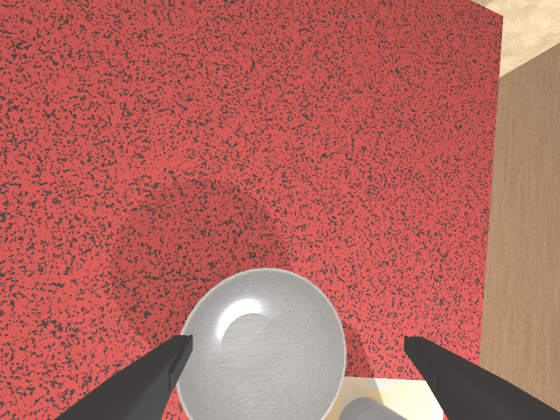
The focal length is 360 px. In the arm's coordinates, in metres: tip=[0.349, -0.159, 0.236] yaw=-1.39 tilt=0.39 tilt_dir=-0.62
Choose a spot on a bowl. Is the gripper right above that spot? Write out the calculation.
Bowl: at (262, 350)
Where the gripper would land: (213, 296)
Gap right in the image ≈ 0.070 m
Gap up in the image ≈ -0.071 m
Image right, in the arm's axes = (cos(yaw), sin(yaw)) = (cos(-1.39), sin(-1.39)) = (0.180, -0.984)
Image up, in the arm's axes = (-sin(yaw), cos(yaw)) = (0.984, 0.180)
Move = gap right × image right + gap up × image up = 0.070 × (0.180, -0.984) + (-0.071) × (0.984, 0.180) = (-0.057, -0.082) m
Goal = tip + move = (0.349, -0.159) + (-0.057, -0.082) = (0.292, -0.241) m
Distance to move = √((-0.057)² + (-0.082)²) = 0.100 m
Lined up (within 0.02 m)? 0.100 ≥ 0.02, so no
